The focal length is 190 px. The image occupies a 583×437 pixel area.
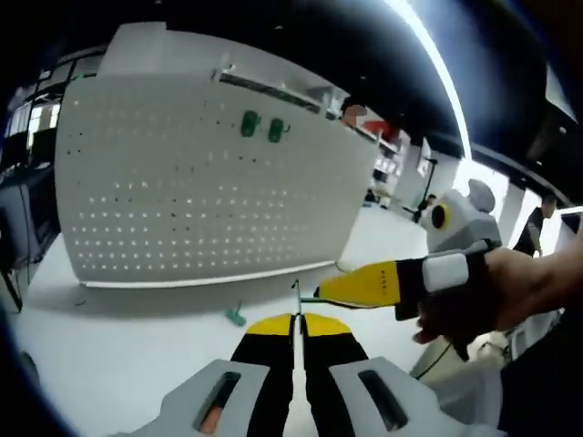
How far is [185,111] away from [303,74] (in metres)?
3.287

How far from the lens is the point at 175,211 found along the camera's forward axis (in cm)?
27.2

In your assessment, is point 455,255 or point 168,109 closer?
point 455,255

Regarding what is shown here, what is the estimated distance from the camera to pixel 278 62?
223.0 cm

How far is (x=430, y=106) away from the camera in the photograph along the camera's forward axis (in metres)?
2.469

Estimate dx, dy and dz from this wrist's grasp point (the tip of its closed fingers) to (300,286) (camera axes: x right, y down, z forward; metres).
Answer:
(0.016, 0.101, 0.321)

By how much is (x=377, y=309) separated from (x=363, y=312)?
0.050m

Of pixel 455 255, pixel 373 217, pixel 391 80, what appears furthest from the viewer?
pixel 391 80

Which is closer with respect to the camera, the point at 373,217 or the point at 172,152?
the point at 172,152

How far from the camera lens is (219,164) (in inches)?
11.08

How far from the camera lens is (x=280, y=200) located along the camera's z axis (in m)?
0.379

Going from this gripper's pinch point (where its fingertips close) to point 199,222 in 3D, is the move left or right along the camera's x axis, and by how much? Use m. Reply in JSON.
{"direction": "left", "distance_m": 0.160}

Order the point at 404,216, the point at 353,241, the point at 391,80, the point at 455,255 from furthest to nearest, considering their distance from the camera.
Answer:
the point at 391,80 > the point at 404,216 > the point at 353,241 > the point at 455,255

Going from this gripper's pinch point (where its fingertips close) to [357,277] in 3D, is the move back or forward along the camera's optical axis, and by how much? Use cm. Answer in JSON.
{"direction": "back", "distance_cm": 2.0}

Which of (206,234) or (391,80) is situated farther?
(391,80)

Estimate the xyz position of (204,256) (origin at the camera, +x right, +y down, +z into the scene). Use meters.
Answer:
(-0.171, 0.064, 0.337)

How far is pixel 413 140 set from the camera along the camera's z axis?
4.317m

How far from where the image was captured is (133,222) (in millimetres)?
233

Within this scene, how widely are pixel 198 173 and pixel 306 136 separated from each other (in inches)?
8.21

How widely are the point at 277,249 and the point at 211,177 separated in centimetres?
22.0

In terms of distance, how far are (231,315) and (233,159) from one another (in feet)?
0.877

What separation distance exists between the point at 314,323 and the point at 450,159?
5.928m

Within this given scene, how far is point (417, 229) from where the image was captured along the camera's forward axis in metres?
1.444

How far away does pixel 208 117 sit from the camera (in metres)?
0.237

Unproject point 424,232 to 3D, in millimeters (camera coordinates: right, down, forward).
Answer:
(1118, 84, 1405)

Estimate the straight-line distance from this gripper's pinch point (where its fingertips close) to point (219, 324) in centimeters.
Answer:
23.6

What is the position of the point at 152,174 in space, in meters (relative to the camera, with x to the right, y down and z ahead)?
(-0.212, -0.072, 0.226)
